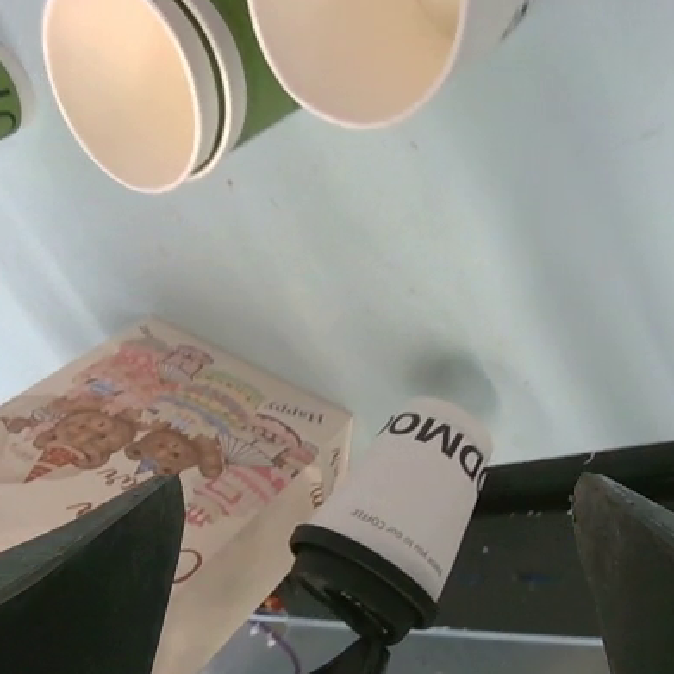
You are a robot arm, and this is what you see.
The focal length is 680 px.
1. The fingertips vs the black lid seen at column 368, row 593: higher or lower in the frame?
higher
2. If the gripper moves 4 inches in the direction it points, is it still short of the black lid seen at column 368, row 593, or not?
nope
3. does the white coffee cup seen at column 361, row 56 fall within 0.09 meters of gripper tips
nope
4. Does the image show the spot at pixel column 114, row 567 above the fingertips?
nope
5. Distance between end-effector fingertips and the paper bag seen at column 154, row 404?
approx. 37.3 centimeters
